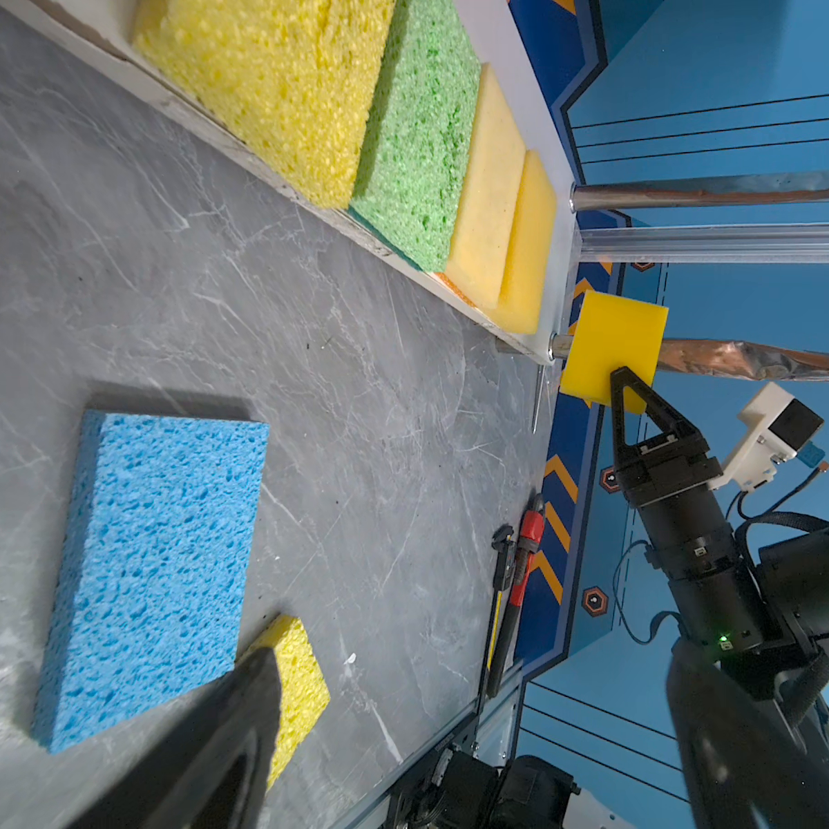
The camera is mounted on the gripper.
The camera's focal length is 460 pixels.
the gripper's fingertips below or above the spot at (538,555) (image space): Below
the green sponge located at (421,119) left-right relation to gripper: Left
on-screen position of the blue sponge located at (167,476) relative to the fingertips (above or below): Above
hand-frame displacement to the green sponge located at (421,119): Left: 2.2 cm, up: 10.3 cm, forward: 18.9 cm
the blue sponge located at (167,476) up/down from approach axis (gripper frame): Down: 2.5 cm
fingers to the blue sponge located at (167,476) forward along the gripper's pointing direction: 10.4 cm
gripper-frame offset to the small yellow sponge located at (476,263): Right: 0.4 cm, up: 3.5 cm, forward: 22.3 cm
